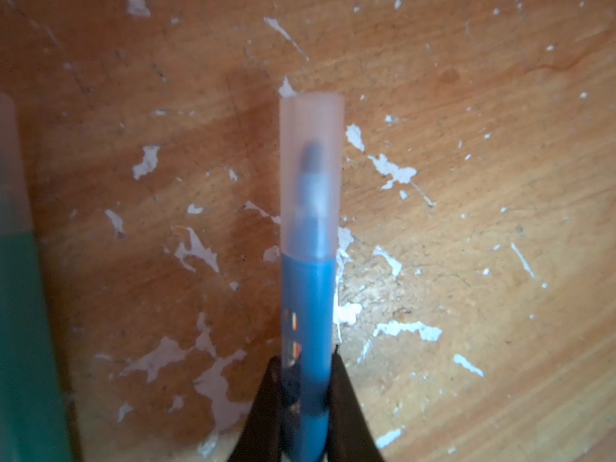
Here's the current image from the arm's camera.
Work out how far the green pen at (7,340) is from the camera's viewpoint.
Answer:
6.8 cm.
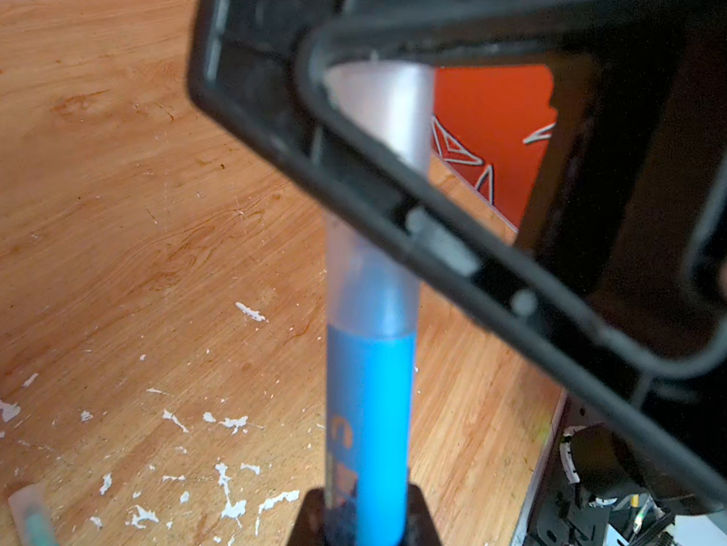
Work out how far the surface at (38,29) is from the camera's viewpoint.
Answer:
42.8 cm.
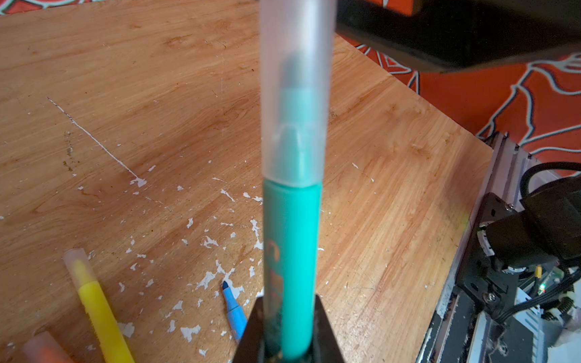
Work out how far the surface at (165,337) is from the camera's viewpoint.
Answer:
19.8 cm.
